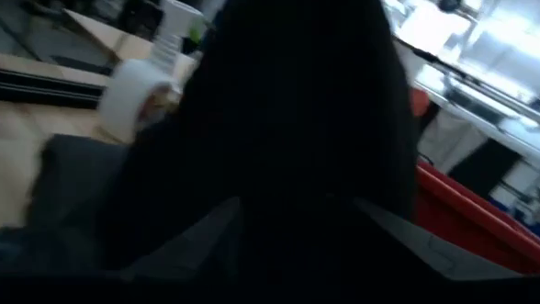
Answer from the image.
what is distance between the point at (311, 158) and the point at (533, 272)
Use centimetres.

~36.4 cm

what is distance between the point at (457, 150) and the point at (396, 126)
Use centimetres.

~487.7 cm

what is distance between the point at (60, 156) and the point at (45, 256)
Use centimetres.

~8.0 cm

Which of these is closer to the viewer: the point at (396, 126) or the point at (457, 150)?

the point at (396, 126)

